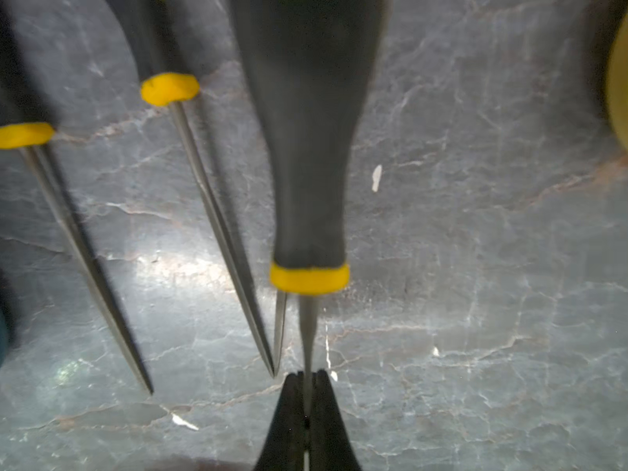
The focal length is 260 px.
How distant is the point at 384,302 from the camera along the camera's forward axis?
115mm

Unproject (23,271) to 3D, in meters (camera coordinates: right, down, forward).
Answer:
(-0.120, 0.014, 0.104)

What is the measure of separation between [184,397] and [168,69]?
0.14 meters

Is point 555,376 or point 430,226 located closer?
point 430,226

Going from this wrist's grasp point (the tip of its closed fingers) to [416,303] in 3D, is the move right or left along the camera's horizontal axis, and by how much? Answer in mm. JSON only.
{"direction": "right", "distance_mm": 47}

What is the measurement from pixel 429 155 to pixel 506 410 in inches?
5.22

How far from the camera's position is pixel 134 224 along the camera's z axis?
0.326 ft

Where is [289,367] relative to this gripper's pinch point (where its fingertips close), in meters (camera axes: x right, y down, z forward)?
(-0.009, 0.009, 0.031)

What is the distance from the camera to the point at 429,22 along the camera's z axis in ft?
0.26

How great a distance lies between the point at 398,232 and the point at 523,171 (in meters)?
0.05

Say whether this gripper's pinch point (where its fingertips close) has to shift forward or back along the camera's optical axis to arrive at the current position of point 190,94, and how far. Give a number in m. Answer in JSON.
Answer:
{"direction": "back", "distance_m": 0.020}

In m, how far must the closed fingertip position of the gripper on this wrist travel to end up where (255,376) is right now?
0.04

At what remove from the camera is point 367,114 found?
8.8 centimetres

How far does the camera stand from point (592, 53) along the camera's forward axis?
0.08 m

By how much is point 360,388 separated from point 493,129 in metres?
0.12

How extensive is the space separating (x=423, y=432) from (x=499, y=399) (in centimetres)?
4.2

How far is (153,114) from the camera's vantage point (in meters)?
0.09

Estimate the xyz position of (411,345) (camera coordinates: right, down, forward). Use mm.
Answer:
(45, 47, 123)

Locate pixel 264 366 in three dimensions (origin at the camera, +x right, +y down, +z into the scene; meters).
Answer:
(-0.024, 0.058, 0.126)

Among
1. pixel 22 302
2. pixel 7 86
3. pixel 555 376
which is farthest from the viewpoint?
pixel 555 376

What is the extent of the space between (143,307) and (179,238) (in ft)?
0.12

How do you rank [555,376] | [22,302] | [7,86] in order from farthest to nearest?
1. [555,376]
2. [22,302]
3. [7,86]

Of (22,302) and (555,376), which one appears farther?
(555,376)

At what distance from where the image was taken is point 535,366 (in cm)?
12.9

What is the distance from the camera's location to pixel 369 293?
113 mm

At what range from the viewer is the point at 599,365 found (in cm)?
13.0
